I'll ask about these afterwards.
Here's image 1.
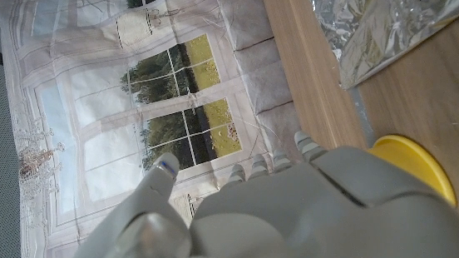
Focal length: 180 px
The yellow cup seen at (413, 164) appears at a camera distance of 158 millimeters.
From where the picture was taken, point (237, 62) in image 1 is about 537 millimeters away.
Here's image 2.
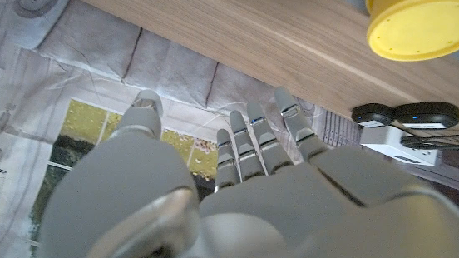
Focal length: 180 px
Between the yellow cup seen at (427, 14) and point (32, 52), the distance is 619 millimeters.
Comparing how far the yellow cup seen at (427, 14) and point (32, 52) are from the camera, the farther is point (32, 52).
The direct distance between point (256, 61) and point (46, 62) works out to 442 millimeters.
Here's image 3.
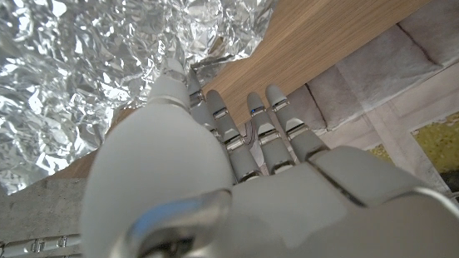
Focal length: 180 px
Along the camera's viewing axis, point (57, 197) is 595 millimeters out.
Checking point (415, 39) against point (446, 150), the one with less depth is point (446, 150).
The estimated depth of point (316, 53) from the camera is 364 millimeters.
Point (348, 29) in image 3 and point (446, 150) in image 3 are 228 millimeters apart.
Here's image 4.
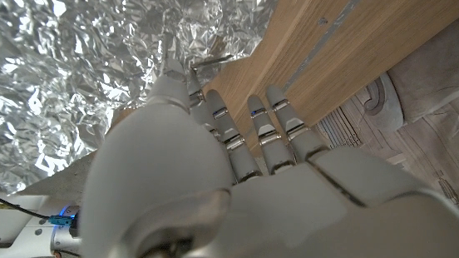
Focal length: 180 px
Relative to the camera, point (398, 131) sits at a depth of 473 millimeters.
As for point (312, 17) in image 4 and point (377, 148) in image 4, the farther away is point (377, 148) in image 4.
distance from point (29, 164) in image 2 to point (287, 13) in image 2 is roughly 525 millimeters
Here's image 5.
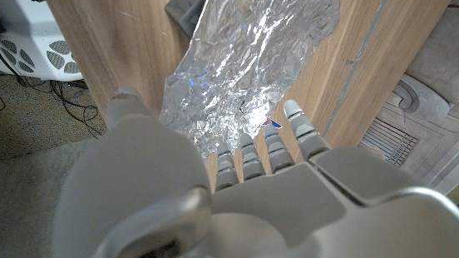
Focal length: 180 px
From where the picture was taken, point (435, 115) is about 514 millimeters away.
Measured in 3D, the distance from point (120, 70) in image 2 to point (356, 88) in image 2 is 475 millimeters.
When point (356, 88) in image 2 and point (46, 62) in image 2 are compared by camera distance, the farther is point (46, 62) in image 2.
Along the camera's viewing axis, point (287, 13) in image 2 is 239 millimeters out.
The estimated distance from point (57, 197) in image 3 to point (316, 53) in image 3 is 831 millimeters.
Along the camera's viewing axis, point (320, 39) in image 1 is 283 millimeters out.
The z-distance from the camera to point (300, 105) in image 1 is 457 millimeters.
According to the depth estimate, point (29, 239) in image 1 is 535 millimeters from the camera.
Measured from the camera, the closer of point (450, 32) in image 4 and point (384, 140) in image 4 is point (450, 32) in image 4.
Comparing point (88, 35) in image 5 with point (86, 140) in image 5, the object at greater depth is point (86, 140) in image 5.
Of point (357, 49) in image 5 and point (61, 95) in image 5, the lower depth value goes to point (357, 49) in image 5.
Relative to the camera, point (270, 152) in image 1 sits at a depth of 485 millimeters.
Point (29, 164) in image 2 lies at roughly 365 millimeters from the camera.
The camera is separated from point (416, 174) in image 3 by 297 millimeters.
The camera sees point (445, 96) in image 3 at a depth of 285 millimeters.
